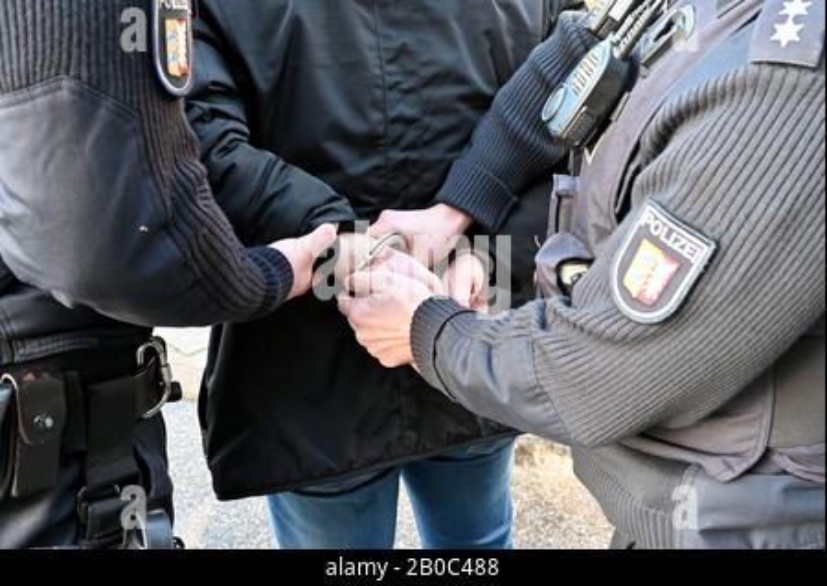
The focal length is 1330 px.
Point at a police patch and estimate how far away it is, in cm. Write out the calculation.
Pixel: (658, 265)
Edge pixels: (634, 320), (679, 221)
Size in the image = √((679 - 634)² + (320 - 221)²) = 109 px
Physical size ≈ 9.8 cm
Depth = focal length · physical size / size in the image = 1330 · 9.8 / 109 = 119.6 cm
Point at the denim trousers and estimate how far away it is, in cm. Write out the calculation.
Pixel: (434, 496)
Edge pixels: (272, 524), (509, 489)
Size in the image = √((509 - 272)² + (524 - 489)²) = 240 px
Physical size ≈ 33.3 cm
Depth = focal length · physical size / size in the image = 1330 · 33.3 / 240 = 184.5 cm
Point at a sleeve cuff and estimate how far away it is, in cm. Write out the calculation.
Pixel: (430, 335)
Edge pixels: (427, 381), (438, 298)
Size in the image = √((438 - 427)² + (381 - 298)²) = 84 px
Physical size ≈ 9.1 cm
Depth = focal length · physical size / size in the image = 1330 · 9.1 / 84 = 144.1 cm
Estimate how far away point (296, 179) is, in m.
1.540
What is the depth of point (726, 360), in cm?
119.2
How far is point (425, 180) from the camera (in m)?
1.640
